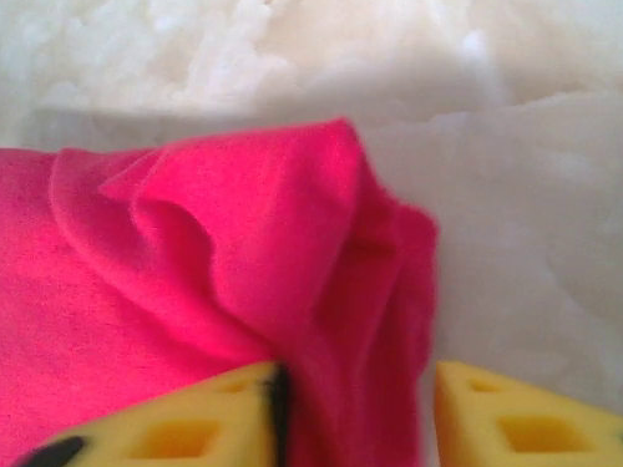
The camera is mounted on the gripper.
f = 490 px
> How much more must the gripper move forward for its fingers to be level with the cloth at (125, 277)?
about 2.9 centimetres
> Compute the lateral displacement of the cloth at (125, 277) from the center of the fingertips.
left 5.6 centimetres
